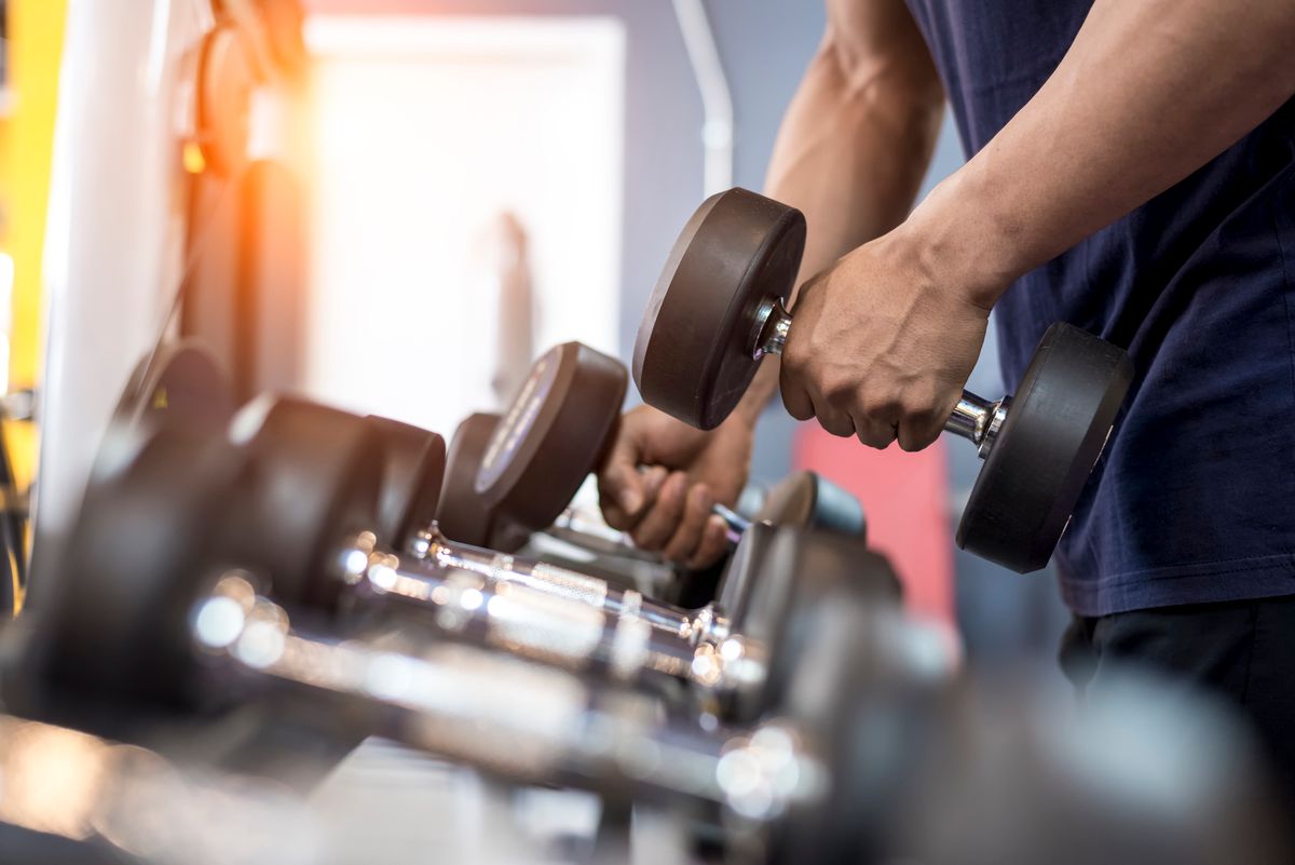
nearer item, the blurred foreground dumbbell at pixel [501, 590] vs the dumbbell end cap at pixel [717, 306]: The blurred foreground dumbbell.
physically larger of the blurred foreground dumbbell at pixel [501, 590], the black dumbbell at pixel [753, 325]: The blurred foreground dumbbell.
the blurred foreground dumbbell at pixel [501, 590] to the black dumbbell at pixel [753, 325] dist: 247 millimeters.
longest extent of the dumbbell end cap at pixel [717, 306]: 129 millimeters.
